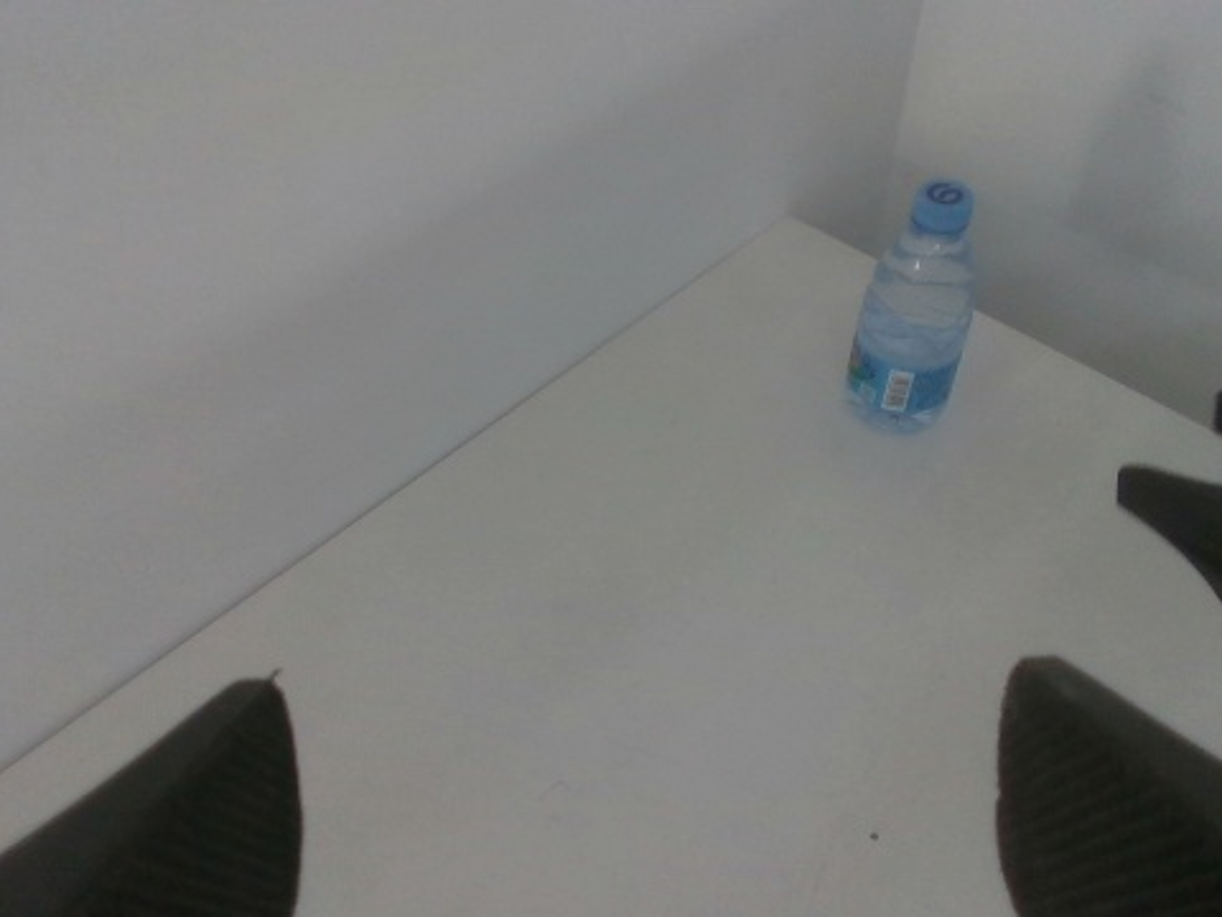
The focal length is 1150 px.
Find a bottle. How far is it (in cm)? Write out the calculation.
Pixel: (917, 301)
Edges: (888, 426), (949, 181)
Apparent size = √((949 - 888)² + (426 - 181)²) = 252 px
Actual size ≈ 15.5 cm
Depth = focal length · actual size / apparent size = 1150 · 15.5 / 252 = 70.7 cm
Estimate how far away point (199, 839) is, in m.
0.09
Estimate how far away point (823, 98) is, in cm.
84.4
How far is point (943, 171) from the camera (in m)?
0.95
